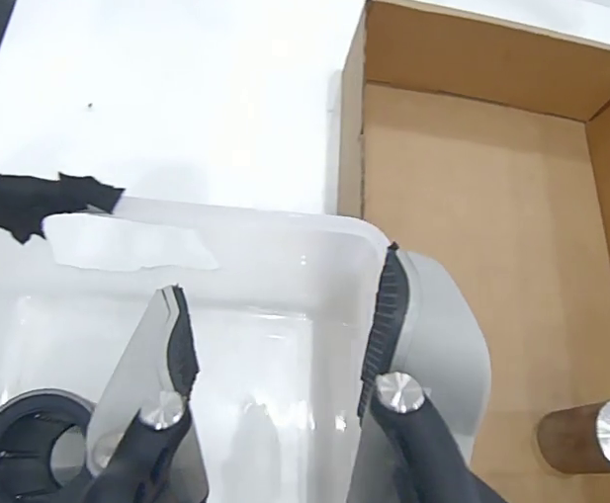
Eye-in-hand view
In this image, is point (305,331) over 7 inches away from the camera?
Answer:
yes
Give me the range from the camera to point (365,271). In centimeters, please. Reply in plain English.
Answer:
The distance from the camera to point (365,271) is 21.4 centimeters.
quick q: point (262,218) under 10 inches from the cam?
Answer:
yes
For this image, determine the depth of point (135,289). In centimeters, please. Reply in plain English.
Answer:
The distance from the camera to point (135,289) is 26.3 centimeters.
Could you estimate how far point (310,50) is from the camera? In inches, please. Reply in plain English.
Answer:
Relative to the camera, point (310,50) sits at a depth of 14.7 inches.
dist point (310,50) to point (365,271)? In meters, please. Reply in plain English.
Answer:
Going straight from point (310,50) to point (365,271) covers 0.230 meters.
